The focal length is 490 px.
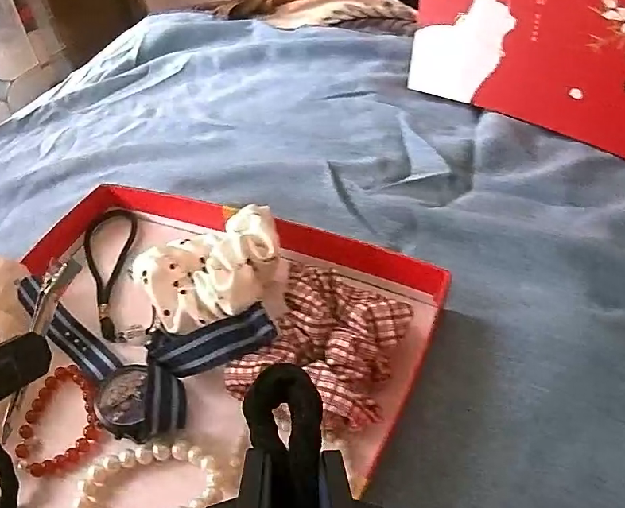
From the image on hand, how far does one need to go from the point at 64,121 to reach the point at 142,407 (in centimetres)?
45.0

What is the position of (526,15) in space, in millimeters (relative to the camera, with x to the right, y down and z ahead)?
(189, -221, 372)

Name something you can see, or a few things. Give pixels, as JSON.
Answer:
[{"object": "black hair tie", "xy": [284, 416]}]

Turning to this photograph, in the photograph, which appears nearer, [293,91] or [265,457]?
[265,457]

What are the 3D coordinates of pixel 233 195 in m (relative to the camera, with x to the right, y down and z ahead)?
(-0.057, -0.044, 0.355)

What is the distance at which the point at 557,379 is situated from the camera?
0.744ft

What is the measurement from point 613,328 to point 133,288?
0.29 m

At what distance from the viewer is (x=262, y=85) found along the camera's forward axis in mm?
500

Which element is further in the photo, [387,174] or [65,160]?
[65,160]

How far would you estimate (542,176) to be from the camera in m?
0.35

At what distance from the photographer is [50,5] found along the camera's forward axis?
851mm

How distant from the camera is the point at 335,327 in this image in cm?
23.3

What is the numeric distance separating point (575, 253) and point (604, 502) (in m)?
0.16

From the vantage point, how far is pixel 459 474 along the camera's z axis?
20.0cm

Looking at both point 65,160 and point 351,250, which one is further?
point 65,160

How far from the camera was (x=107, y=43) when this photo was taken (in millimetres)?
1004

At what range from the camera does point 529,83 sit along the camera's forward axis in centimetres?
39.5

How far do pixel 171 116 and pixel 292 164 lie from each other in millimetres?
194
